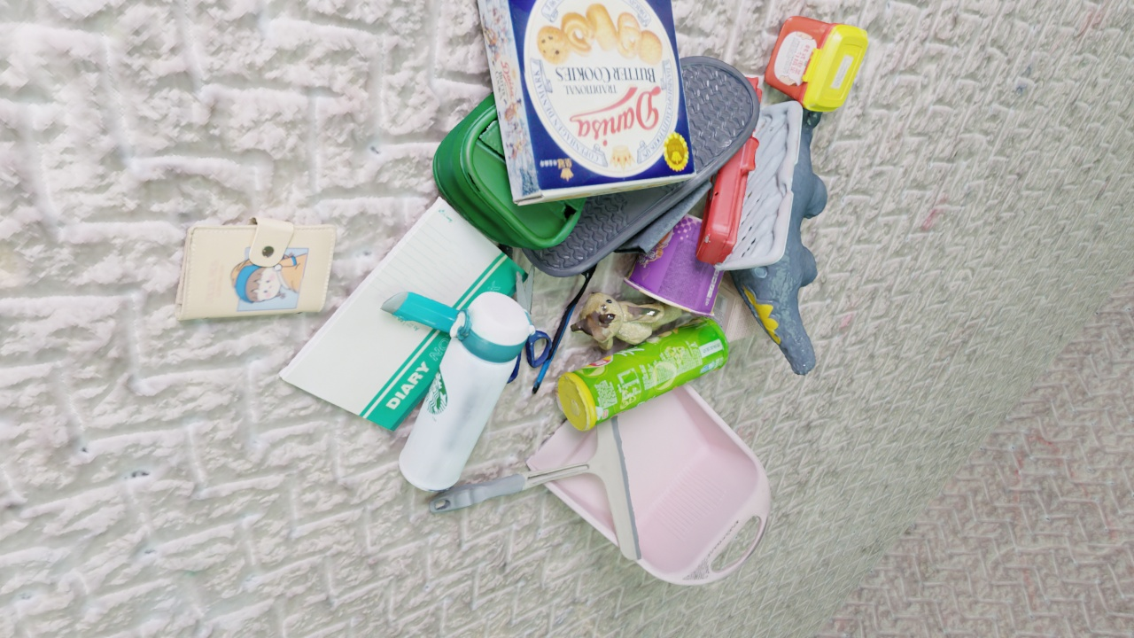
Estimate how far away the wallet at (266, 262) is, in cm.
62.9
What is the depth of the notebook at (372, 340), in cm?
75.4
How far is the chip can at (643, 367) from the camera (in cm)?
97.6
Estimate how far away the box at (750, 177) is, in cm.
84.6
